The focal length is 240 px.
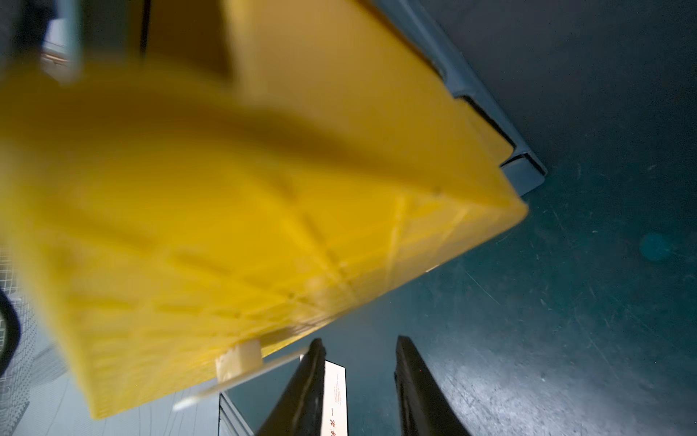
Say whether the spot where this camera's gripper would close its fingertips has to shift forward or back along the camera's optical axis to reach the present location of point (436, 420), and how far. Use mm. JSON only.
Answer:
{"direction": "back", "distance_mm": 36}

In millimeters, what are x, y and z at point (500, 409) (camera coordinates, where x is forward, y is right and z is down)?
(188, 114, 140)

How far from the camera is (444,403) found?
64 mm

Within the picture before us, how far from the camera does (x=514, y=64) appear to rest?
20.0 centimetres

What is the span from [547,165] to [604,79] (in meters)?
0.057

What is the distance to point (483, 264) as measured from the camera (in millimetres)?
205

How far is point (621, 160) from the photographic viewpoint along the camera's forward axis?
0.498ft

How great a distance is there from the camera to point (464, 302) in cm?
21.4

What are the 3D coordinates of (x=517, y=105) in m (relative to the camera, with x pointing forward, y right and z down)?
(0.195, 0.132, -0.081)

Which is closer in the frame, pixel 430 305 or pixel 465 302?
pixel 465 302

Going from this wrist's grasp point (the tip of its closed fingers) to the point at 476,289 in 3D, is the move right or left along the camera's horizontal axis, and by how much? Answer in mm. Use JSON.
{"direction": "right", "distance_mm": 105}

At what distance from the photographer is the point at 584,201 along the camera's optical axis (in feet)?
0.533

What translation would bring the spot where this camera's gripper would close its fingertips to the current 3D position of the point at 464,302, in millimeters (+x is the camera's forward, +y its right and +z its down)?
(119, 97, 20)

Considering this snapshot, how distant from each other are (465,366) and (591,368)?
83mm

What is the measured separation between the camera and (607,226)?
6.06 inches

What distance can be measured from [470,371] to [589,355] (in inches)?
3.21

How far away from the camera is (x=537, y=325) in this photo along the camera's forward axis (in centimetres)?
17.6

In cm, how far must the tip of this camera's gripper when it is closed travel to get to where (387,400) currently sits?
21.8

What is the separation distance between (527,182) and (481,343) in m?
0.125

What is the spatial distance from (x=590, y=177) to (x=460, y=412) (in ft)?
0.650

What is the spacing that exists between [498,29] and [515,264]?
186 millimetres

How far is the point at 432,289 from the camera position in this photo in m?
0.237

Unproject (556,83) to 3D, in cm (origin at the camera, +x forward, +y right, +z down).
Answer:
(17.8, 14.9, -9.0)

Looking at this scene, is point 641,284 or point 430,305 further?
point 430,305

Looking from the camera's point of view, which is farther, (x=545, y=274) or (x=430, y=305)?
(x=430, y=305)
